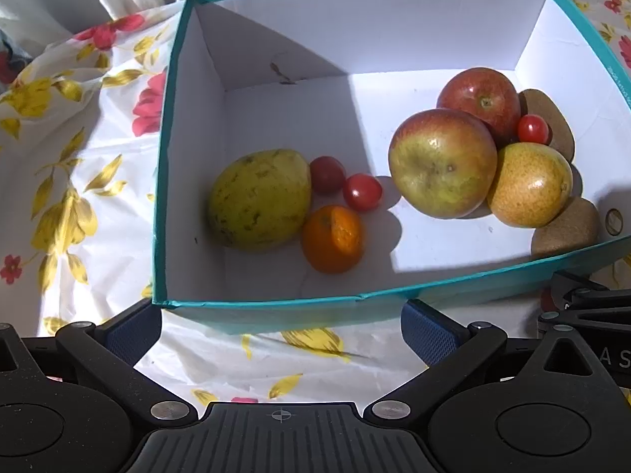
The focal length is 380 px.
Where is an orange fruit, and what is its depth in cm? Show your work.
Pixel: (333, 229)
Endpoints: (332, 205), (332, 273)
Apparent size = 273 - 205 = 68 px
Actual size: about 4.1 cm
Depth = focal length * actual size / apparent size = 380 * 4.1 / 68 = 22.9 cm
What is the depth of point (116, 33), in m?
0.362
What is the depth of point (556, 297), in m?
0.141
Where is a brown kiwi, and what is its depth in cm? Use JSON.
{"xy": [536, 102], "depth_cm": 23.8}
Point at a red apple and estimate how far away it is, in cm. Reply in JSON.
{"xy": [442, 154], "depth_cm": 19.7}
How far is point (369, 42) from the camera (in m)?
0.273
